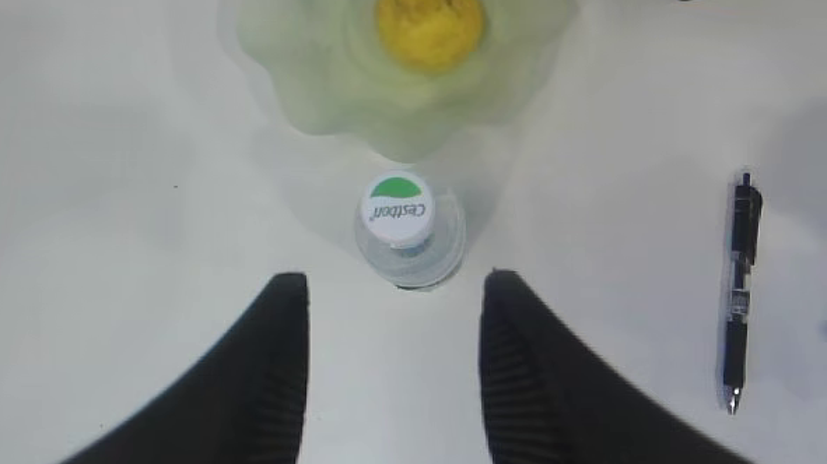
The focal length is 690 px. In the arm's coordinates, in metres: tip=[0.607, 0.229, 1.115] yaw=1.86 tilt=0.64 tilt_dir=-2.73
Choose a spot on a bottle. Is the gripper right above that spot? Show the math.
Bottle: at (409, 227)
Going straight down, the gripper lands at: (431, 326)
Offset right in the image ~ -0.006 m
Offset up in the image ~ 0.039 m
Image right, in the arm's axes = (cos(yaw), sin(yaw)) = (cos(1.86), sin(1.86)) = (-0.285, 0.958)
Image up, in the arm's axes = (-sin(yaw), cos(yaw)) = (-0.958, -0.285)
Move = offset right * image right + offset up * image up = -0.006 * (-0.285, 0.958) + 0.039 * (-0.958, -0.285) = (-0.036, -0.017) m
Goal = tip + move = (0.607, 0.229) + (-0.036, -0.017) = (0.571, 0.212) m
Distance to move = sqrt((-0.036)**2 + (-0.017)**2) = 0.040 m
Lined up (within 0.02 m)? 0.040 >= 0.02, so no
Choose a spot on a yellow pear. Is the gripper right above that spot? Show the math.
Yellow pear: at (430, 20)
Going straight down, the gripper lands at: (431, 326)
Offset right in the image ~ 0.002 m
Offset up in the image ~ 0.185 m
Image right, in the arm's axes = (cos(yaw), sin(yaw)) = (cos(1.86), sin(1.86)) = (-0.285, 0.958)
Image up, in the arm's axes = (-sin(yaw), cos(yaw)) = (-0.958, -0.285)
Move = offset right * image right + offset up * image up = 0.002 * (-0.285, 0.958) + 0.185 * (-0.958, -0.285) = (-0.178, -0.051) m
Goal = tip + move = (0.607, 0.229) + (-0.178, -0.051) = (0.429, 0.178) m
Distance to move = sqrt((-0.178)**2 + (-0.051)**2) = 0.185 m
Lined up (within 0.02 m)? 0.185 >= 0.02, so no
